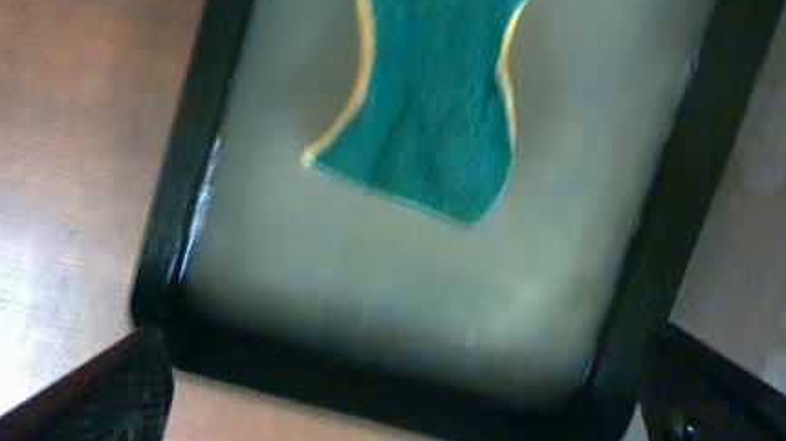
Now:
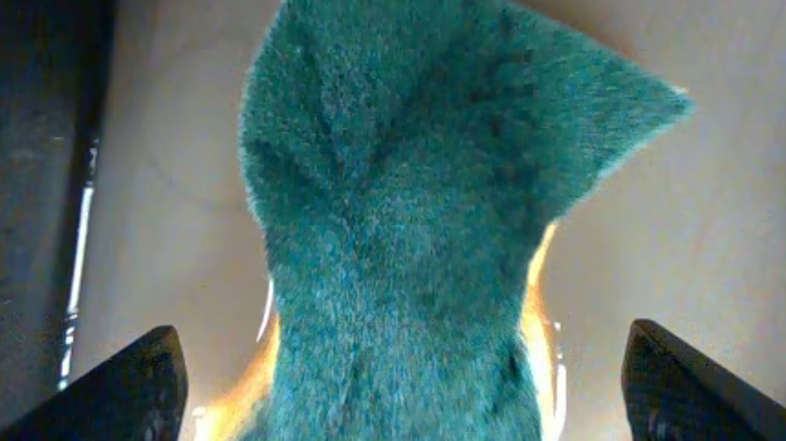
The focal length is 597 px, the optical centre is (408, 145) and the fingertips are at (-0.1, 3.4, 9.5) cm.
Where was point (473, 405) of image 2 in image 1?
[474, 96]
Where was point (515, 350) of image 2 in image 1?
[494, 78]
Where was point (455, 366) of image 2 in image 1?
[464, 76]
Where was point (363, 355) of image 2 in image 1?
[414, 78]
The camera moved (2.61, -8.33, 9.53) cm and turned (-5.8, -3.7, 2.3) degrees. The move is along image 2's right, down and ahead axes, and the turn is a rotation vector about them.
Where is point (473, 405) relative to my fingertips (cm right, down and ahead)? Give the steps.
Match in image 1: (474, 96)
Lens distortion: small
Corrected for the turn = (474, 96) rotated by (5.8, 3.7, -2.3) degrees = (511, 30)
Shift in y = 30 - 405 = -375 px
Pixels from centre = 30 - 145 = -115 px
Depth = (focal length * move down - pixels from centre * move ahead) / shift = (597 * (-8.33) - (-115) * 9.53) / (-375) = (-4973.01 - (-1095.95)) / (-375) = -3877.06 / (-375) = 10.3 cm
Right of the camera = (x - centre x) * depth / focal length = (473 - 408) * 10.3 / 597 = 1.1 cm
Down from the camera = (y - centre y) * depth / focal length = (405 - 145) * 10.3 / 597 = 4.5 cm
From the fingertips = (right, down, depth) - fingertips = (1.1, 4.5, 10.3) - (-0.1, 3.4, 9.5) = (1.2, 1.1, 0.8) cm
Between the fingers? maybe
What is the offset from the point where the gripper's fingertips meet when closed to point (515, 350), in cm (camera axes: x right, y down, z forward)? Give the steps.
Match in image 1: (494, 78)
Lens distortion: small
Corrected for the turn = (494, 78) rotated by (5.8, 3.7, -2.3) degrees = (532, 10)
Shift in y = 10 - 350 = -340 px
Pixels from centre = 10 - 145 = -135 px
Depth = (focal length * move down - pixels from centre * move ahead) / shift = (597 * (-8.33) - (-135) * 9.53) / (-340) = (-4973.01 - (-1286.55)) / (-340) = -3686.46 / (-340) = 10.8 cm
Right of the camera = (x - centre x) * depth / focal length = (515 - 408) * 10.8 / 597 = 1.9 cm
Down from the camera = (y - centre y) * depth / focal length = (350 - 145) * 10.8 / 597 = 3.7 cm
From the fingertips = (right, down, depth) - fingertips = (1.9, 3.7, 10.8) - (-0.1, 3.4, 9.5) = (2.0, 0.3, 1.3) cm
Between the fingers? maybe
